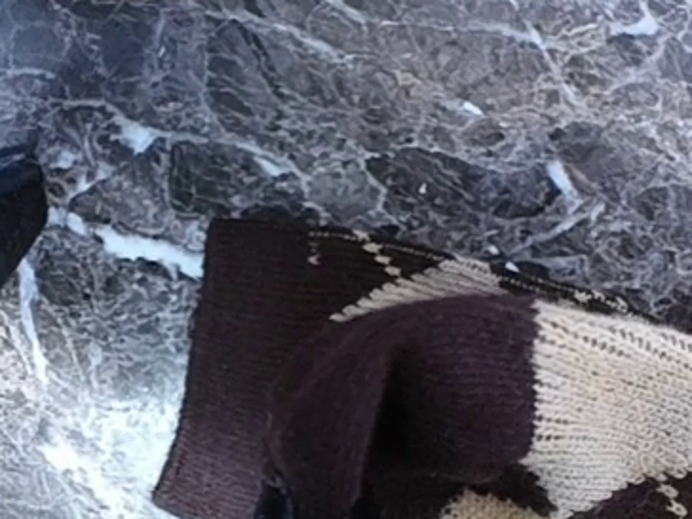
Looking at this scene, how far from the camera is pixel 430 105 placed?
0.135m

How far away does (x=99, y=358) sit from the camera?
0.478 ft

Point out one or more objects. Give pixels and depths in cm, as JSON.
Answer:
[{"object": "argyle sock", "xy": [613, 472], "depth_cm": 8.0}, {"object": "counter", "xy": [480, 16], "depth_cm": 13.3}]

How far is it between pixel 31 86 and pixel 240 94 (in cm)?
5.4

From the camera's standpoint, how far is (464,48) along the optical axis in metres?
0.134

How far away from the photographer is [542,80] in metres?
0.133

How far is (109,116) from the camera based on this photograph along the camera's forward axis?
0.466 feet

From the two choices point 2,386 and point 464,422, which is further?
point 2,386

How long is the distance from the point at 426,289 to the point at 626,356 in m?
0.058

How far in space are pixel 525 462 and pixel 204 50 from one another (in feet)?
0.360

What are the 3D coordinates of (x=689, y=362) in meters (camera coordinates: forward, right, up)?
(0.077, 0.045, -0.013)

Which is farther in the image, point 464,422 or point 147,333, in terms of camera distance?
point 147,333

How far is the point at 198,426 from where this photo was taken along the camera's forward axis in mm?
137

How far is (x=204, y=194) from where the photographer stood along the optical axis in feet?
0.463

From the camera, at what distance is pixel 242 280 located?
0.135 metres

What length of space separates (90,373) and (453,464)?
0.102 m

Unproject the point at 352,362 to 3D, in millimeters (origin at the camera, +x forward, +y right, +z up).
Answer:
(74, 1, -12)

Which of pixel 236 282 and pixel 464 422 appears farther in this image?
pixel 236 282
